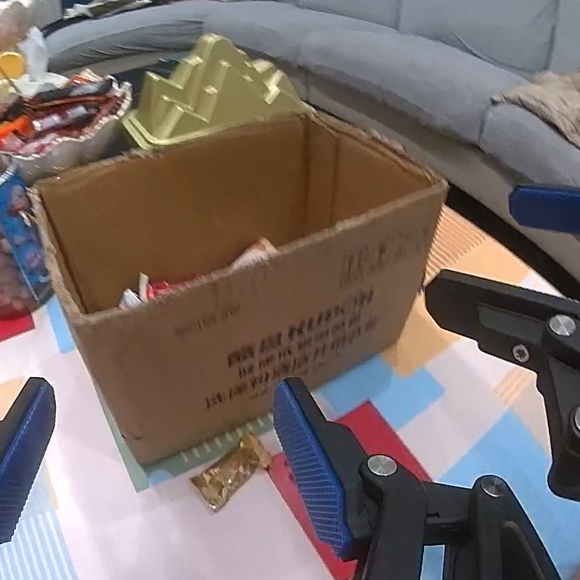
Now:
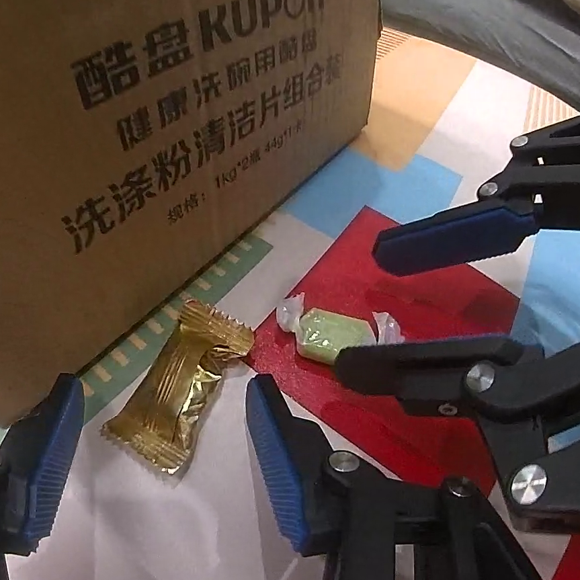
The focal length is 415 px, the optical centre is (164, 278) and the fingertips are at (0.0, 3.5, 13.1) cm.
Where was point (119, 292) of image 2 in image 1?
[217, 420]
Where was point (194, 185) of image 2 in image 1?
[267, 386]
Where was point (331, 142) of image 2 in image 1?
[362, 356]
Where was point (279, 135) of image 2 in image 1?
[322, 361]
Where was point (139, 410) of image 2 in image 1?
[208, 477]
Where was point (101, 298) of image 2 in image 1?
[208, 422]
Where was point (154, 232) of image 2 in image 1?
[243, 402]
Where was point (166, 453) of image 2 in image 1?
[213, 499]
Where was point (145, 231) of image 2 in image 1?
[239, 402]
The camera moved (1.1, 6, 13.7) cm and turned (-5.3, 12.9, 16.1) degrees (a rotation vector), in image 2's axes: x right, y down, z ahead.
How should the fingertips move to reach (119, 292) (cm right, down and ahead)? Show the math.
In image 1: (217, 420)
Lens distortion: too large to triangulate
Depth ≈ 12.6 cm
Right of the camera = (x - centre x) · depth / focal length = (119 - 164) · 12.6 / 415 = -1.4 cm
Down from the camera = (y - centre y) · depth / focal length = (292 - 278) · 12.6 / 415 = 0.4 cm
Offset = (right, down, depth) - fingertips = (-1.4, 0.4, 12.6) - (0.0, 3.5, 13.1) = (-1.4, -3.1, -0.5) cm
Between the fingers? no
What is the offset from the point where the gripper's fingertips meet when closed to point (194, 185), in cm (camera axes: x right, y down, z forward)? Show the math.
In image 1: (267, 386)
Lens distortion: small
With the camera's turn undone = (267, 386) rotated by (5.3, -12.9, -16.1) degrees = (191, 325)
Disparity in y = 325 - 185 = 140 px
Pixels from centre = 325 - 278 = 47 px
Depth = (focal length · move down - pixels from centre · move ahead) / disparity = (415 · 6 - 47 · 13.7) / 140 = (2490 - 643.9) / 140 = 1846.1 / 140 = 13.2 cm
Right of the camera = (x - centre x) · depth / focal length = (194 - 164) · 13.2 / 415 = 1.0 cm
Down from the camera = (y - centre y) · depth / focal length = (185 - 278) · 13.2 / 415 = -3.0 cm
Offset = (right, down, depth) - fingertips = (1.0, -3.0, 13.2) - (0.0, 3.5, 13.1) = (1.0, -6.5, 0.1) cm
Between the fingers? no
